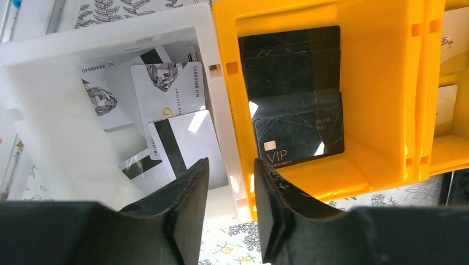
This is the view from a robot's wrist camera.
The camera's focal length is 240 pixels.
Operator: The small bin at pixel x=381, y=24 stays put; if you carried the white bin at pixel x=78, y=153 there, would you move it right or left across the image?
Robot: Right
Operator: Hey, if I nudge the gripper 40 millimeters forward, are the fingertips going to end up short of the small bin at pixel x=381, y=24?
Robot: Yes
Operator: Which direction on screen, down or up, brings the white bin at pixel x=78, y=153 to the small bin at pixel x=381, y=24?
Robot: Up
